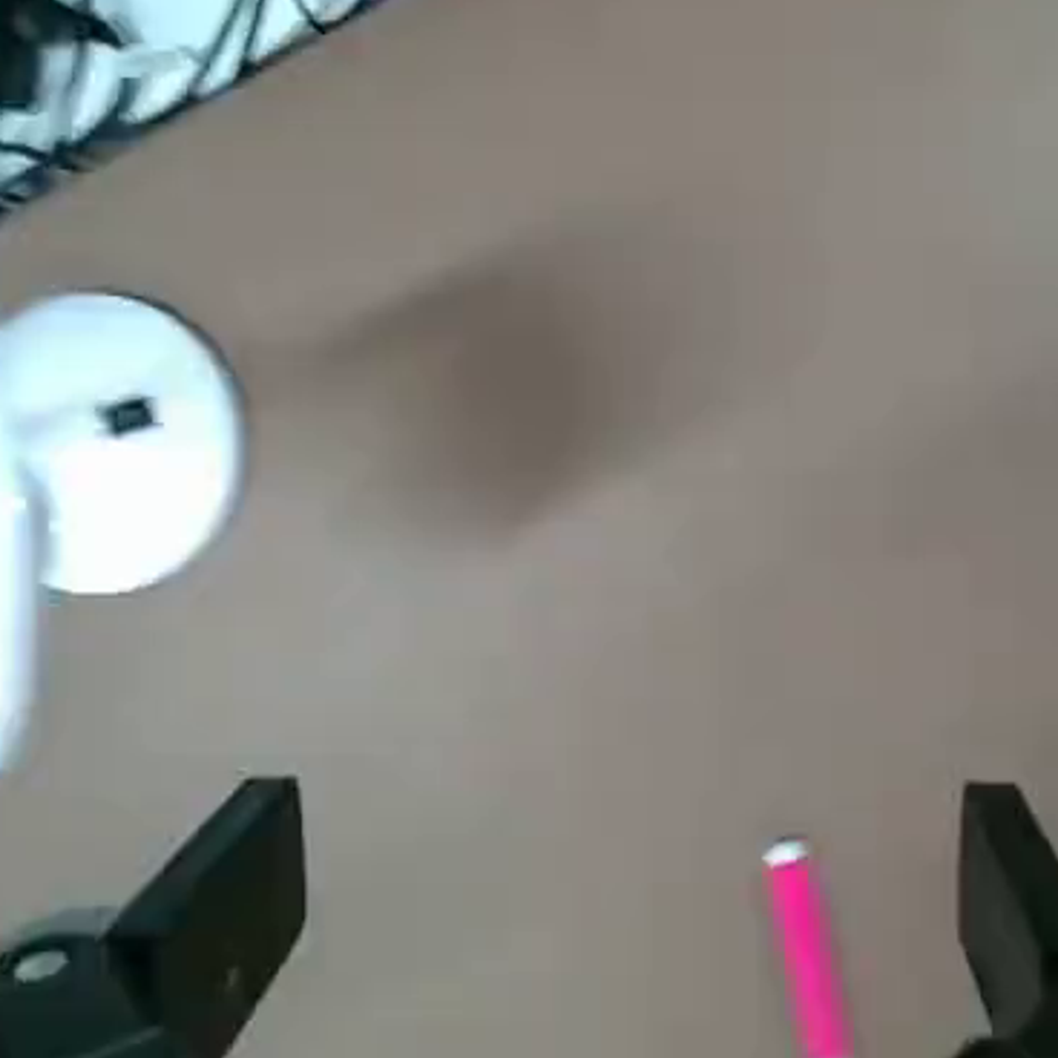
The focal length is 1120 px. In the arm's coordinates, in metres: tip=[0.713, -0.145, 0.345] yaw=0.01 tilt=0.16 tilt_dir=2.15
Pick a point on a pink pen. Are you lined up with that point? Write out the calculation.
Pink pen: at (817, 999)
Spot straight below the gripper: (758, 556)
Error right in the image ≈ 0.027 m
Error up in the image ≈ -0.197 m
Image right, in the arm's axes = (cos(yaw), sin(yaw)) = (cos(0.01), sin(0.01)) = (1.000, 0.010)
Image up, in the arm's axes = (-sin(yaw), cos(yaw)) = (-0.010, 1.000)
Move = error right × image right + error up × image up = 0.027 × (1.000, 0.010) + (-0.197) × (-0.010, 1.000) = (0.029, -0.197) m
New position = tip + move = (0.713, -0.145) + (0.029, -0.197) = (0.742, -0.342) m
Length of the move = √(0.029² + (-0.197)²) = 0.199 m
Lined up (within 0.02 m)? 0.199 ≥ 0.02, so no
